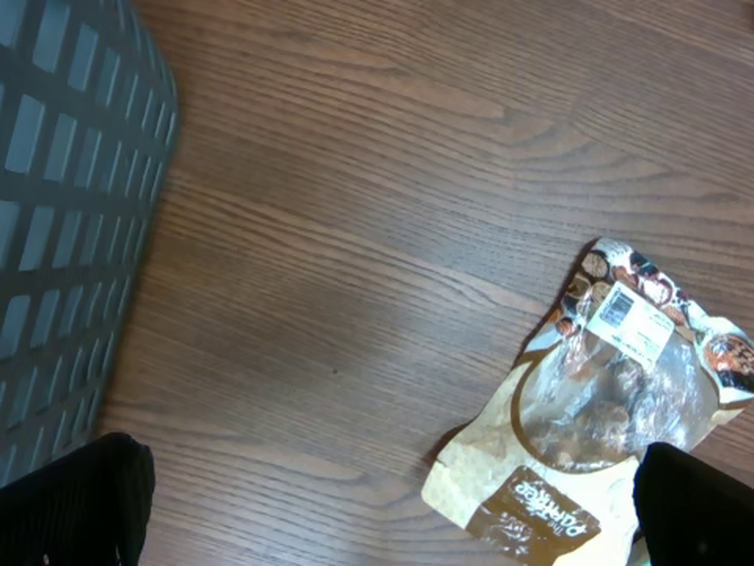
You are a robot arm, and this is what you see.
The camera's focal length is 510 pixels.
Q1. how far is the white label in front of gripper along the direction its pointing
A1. Approximately 22.8 cm

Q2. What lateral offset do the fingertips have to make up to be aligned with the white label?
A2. Right by 16.3 cm

